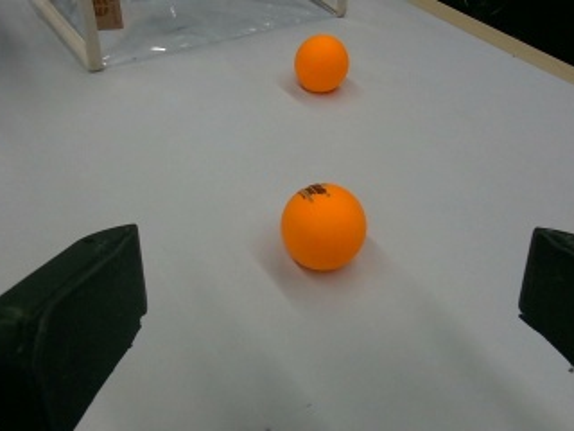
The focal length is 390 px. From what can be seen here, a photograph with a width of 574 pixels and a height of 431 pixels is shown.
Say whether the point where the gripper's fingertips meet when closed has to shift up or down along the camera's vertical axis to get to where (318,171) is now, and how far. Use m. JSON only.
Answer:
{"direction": "up", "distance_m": 0.033}

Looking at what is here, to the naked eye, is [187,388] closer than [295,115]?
Yes

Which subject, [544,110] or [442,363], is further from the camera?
[544,110]

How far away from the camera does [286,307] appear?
17.4 cm

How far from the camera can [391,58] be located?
0.339 meters

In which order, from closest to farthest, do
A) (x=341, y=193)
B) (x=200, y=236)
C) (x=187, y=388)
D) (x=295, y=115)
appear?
(x=187, y=388), (x=341, y=193), (x=200, y=236), (x=295, y=115)

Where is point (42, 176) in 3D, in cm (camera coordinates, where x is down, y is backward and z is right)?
(-2.1, -21.5, -13.3)

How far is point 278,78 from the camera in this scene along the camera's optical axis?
0.302 metres

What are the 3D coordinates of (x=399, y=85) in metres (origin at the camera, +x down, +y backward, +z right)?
(-0.105, -0.311, 0.091)

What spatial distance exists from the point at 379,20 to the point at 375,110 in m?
0.165

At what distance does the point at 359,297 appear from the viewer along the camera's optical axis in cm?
18.1

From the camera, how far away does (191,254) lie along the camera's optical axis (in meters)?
0.190

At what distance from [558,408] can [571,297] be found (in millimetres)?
115

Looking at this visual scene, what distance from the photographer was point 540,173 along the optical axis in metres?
0.252

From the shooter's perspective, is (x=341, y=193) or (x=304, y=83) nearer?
(x=341, y=193)

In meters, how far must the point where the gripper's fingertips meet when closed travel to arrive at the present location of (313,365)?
0.072

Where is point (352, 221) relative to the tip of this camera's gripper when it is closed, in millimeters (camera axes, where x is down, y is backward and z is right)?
(-4, -55, 16)

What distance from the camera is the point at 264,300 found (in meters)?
0.176

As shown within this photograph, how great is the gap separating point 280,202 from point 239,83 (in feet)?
0.404

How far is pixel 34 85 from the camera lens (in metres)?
0.270

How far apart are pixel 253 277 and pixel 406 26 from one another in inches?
13.01

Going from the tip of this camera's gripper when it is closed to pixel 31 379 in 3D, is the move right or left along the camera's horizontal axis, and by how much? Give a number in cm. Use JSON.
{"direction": "left", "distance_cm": 4.8}

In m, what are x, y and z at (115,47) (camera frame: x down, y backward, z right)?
(-0.133, -0.312, -0.136)

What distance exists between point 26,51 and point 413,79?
30.2cm

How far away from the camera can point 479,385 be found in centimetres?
15.8

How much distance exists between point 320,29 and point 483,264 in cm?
27.2

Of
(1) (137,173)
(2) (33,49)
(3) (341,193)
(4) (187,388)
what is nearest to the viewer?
(4) (187,388)
